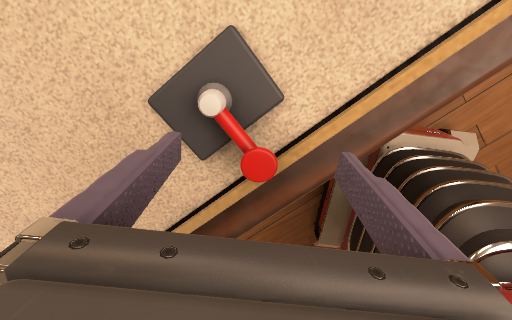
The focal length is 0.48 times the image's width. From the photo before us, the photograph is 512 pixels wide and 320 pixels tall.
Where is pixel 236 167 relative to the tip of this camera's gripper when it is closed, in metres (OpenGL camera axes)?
(-0.027, -0.012, -0.094)

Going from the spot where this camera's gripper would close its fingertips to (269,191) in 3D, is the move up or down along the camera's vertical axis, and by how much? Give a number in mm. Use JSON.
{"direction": "down", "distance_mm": 44}

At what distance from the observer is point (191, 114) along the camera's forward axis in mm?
271

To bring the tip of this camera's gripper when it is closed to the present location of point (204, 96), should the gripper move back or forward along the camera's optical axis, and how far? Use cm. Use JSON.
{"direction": "forward", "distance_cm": 2.6}

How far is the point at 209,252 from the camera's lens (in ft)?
0.234

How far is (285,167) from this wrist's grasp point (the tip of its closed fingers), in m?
0.086

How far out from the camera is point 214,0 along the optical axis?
0.237 metres

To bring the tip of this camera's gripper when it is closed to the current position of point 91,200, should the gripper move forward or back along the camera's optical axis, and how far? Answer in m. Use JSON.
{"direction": "back", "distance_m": 0.105}

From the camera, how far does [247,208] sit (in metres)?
0.337

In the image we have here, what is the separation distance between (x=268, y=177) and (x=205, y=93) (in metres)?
0.102

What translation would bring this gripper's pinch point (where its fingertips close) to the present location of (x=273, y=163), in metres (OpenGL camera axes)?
(0.014, -0.007, -0.043)

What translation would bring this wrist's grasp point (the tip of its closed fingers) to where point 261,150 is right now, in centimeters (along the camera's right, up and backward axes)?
(0.2, 0.6, -3.8)

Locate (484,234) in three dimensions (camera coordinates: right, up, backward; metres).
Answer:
(0.473, -0.154, -0.524)

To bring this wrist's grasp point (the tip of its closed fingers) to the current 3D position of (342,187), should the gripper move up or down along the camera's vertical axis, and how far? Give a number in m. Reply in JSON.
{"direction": "down", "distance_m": 0.024}

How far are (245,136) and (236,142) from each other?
11 mm

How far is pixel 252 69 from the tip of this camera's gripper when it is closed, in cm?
9.8

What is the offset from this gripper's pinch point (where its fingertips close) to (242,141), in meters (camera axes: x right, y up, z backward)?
(-0.017, 0.015, -0.045)

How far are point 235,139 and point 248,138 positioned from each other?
13 millimetres

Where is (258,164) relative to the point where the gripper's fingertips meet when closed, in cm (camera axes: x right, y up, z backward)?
(-0.1, -0.8, -4.3)

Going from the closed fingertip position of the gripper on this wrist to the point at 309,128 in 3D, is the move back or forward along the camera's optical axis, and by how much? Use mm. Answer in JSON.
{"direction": "forward", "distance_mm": 76}
